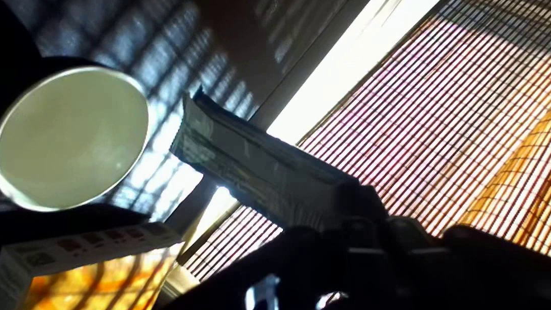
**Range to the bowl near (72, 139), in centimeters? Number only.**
30.1

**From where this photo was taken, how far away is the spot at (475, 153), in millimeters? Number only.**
1131

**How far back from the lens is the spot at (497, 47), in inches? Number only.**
49.0

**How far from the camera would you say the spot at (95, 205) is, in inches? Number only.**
16.1

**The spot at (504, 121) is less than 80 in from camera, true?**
Yes.

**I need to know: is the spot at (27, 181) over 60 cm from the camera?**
No.

